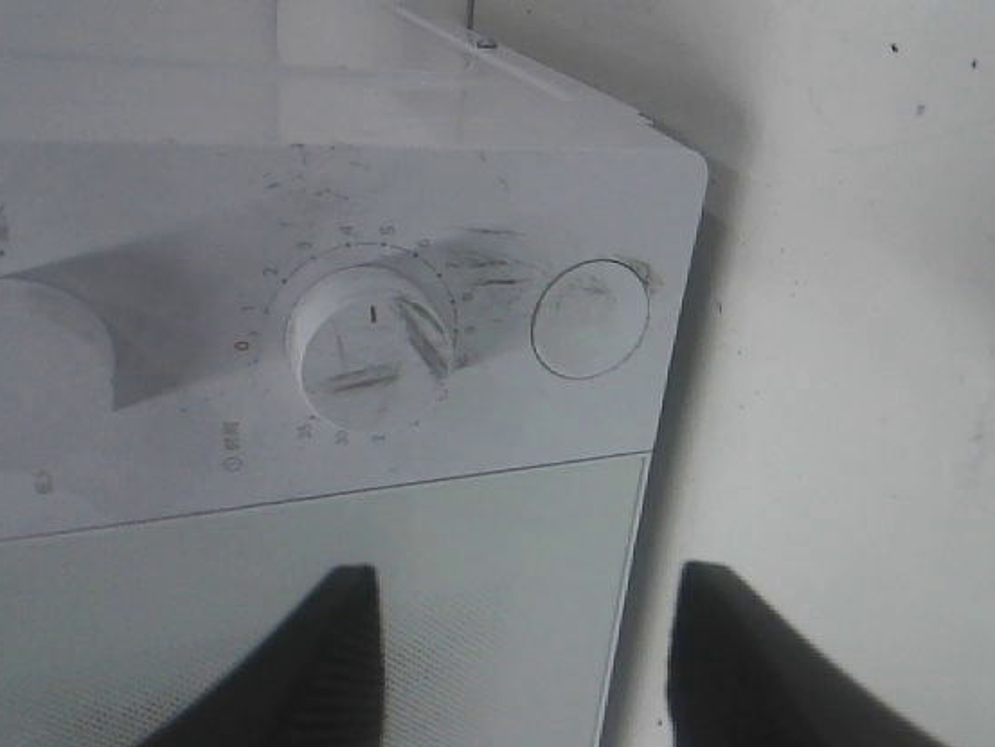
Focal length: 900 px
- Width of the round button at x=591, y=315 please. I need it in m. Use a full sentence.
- The real width of the round button at x=591, y=315 is roughly 0.035 m.
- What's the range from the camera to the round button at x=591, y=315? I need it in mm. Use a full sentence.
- The range from the camera to the round button at x=591, y=315 is 247 mm.
